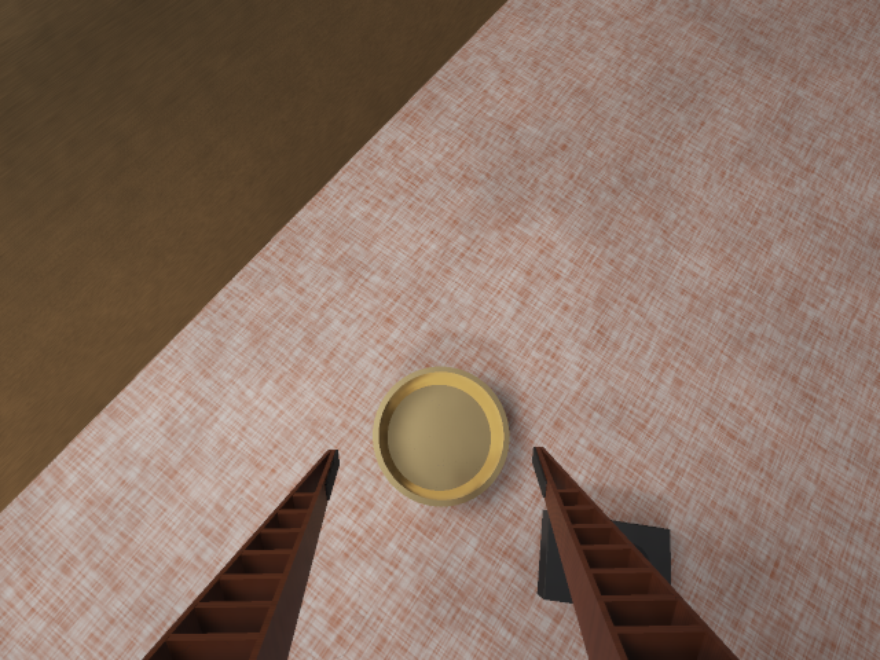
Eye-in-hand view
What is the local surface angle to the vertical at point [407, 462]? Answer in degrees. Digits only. 90
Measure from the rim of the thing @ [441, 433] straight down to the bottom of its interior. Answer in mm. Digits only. 16
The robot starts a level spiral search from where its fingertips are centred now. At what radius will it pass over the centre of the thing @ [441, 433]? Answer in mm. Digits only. 18
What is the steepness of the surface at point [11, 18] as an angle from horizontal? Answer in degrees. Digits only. 90
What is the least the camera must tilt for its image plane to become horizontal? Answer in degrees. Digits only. 19
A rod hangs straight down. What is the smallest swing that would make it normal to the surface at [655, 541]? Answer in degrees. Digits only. 0
